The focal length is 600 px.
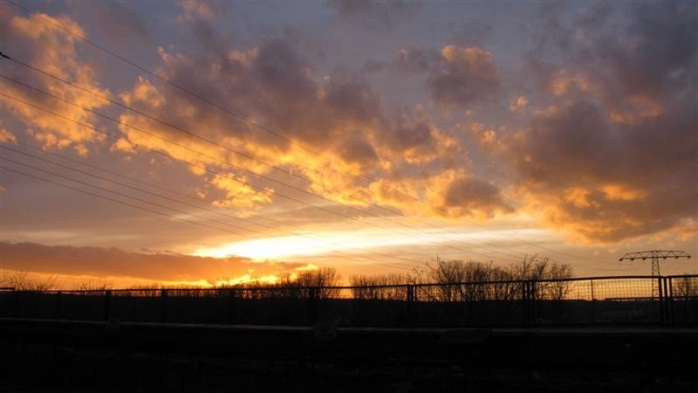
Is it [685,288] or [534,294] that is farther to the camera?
[685,288]

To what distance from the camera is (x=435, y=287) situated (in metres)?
26.6

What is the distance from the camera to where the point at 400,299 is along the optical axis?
24172mm

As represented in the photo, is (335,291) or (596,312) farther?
(335,291)

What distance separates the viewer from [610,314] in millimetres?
20516

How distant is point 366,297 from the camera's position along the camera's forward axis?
82.2 ft

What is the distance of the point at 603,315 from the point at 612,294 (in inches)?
32.5

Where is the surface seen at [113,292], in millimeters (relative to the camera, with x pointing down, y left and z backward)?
(4670, 11495, -29250)

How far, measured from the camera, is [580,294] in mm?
20969

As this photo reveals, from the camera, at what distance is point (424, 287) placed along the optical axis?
76.6ft

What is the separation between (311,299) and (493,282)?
6316mm

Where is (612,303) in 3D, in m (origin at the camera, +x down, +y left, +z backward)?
(3.70, -9.12, -20.73)

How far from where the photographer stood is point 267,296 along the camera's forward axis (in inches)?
1024

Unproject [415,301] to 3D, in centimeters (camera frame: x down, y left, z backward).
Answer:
(368, -234, -2095)

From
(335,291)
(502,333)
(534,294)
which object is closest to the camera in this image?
(502,333)

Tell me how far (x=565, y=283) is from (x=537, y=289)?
1522mm

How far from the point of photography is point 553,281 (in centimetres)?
2033

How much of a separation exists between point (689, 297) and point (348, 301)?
40.7 feet

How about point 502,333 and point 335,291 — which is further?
point 335,291

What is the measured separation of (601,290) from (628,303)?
952mm

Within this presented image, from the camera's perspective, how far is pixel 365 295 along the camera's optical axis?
81.1ft

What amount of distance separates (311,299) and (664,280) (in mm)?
11519

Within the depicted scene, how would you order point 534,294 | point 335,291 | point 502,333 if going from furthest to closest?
point 335,291, point 534,294, point 502,333
